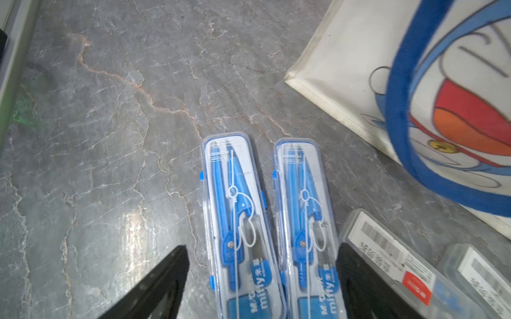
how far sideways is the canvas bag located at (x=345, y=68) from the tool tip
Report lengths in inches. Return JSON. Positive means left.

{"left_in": -3.3}

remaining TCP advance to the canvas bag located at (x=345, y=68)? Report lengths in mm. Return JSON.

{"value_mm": 134}

